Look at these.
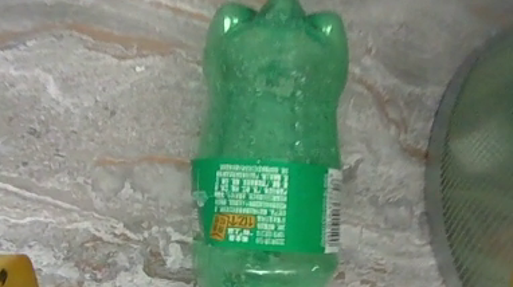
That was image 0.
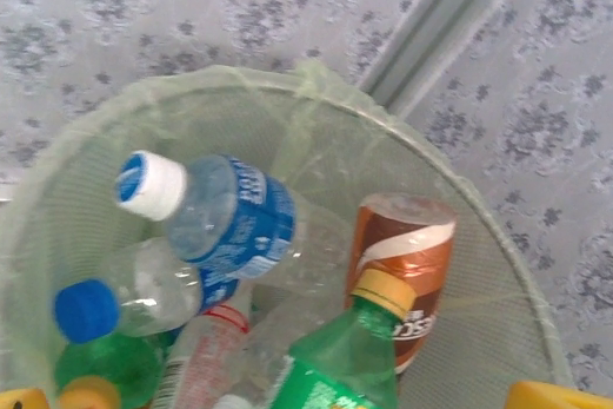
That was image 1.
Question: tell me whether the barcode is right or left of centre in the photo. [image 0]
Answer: right

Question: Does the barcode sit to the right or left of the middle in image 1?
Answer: left

